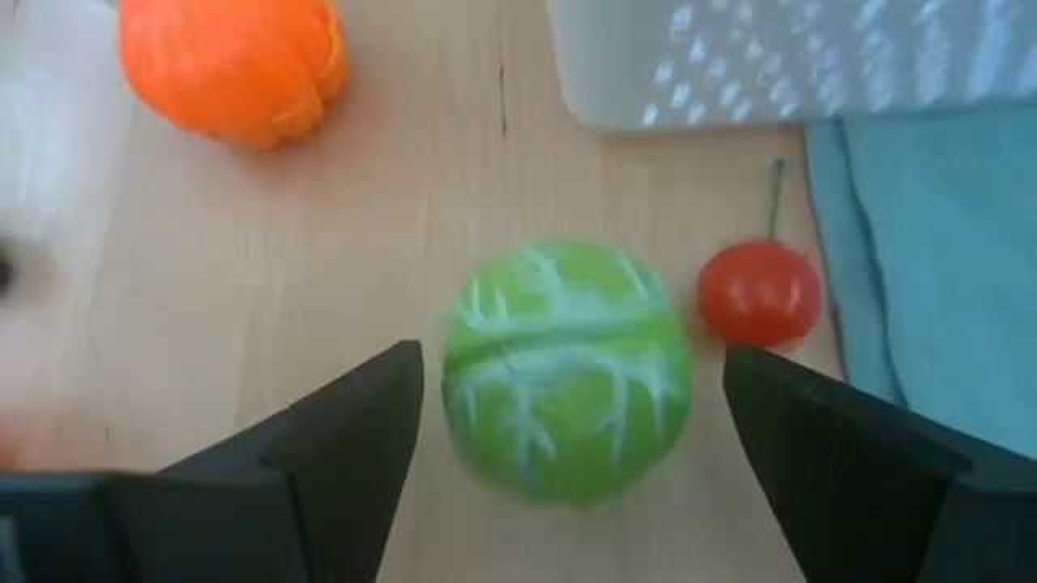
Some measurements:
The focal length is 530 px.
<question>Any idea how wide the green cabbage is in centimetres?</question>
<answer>Roughly 4.5 centimeters.</answer>
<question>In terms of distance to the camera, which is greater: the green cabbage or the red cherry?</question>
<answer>The red cherry.</answer>
